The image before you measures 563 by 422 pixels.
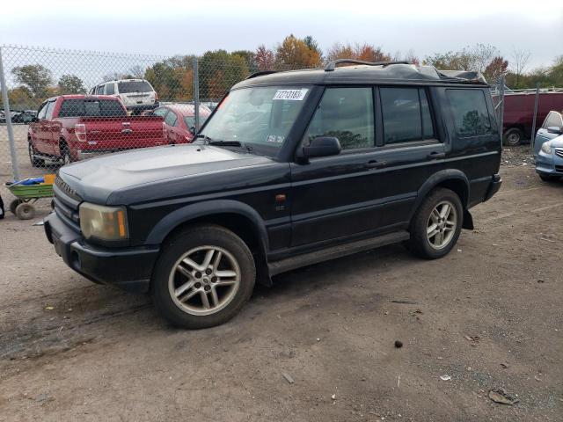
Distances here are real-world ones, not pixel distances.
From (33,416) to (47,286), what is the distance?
6.61 feet

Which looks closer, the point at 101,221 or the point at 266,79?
the point at 101,221

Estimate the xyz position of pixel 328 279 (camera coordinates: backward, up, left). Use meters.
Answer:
(-4.54, -0.67, -0.46)

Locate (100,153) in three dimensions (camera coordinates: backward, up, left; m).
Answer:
(-8.99, 1.12, 3.53)

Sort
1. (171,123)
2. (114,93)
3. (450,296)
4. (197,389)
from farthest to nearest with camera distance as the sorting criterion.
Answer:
1. (114,93)
2. (171,123)
3. (450,296)
4. (197,389)

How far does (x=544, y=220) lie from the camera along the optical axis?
681cm

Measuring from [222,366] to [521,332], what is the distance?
228cm

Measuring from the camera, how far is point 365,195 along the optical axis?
13.9 ft

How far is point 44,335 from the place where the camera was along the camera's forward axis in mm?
3461

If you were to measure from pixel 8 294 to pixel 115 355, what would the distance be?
1.65 m

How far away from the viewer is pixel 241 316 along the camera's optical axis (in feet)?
12.3

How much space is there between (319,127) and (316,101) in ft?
0.71

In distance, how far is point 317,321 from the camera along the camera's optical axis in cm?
367

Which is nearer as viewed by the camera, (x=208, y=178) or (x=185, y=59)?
(x=208, y=178)

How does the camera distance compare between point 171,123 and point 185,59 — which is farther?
point 171,123

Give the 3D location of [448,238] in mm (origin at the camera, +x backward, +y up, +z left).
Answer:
(-5207, -313, -1884)

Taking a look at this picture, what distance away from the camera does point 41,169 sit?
39.1 ft

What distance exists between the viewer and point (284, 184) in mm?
3682

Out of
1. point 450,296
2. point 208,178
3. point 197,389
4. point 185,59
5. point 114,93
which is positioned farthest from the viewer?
point 114,93

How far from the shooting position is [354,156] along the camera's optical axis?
411 cm

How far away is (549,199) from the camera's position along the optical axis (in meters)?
8.30

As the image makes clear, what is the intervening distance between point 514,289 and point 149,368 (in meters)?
3.32

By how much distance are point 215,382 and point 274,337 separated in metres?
0.67
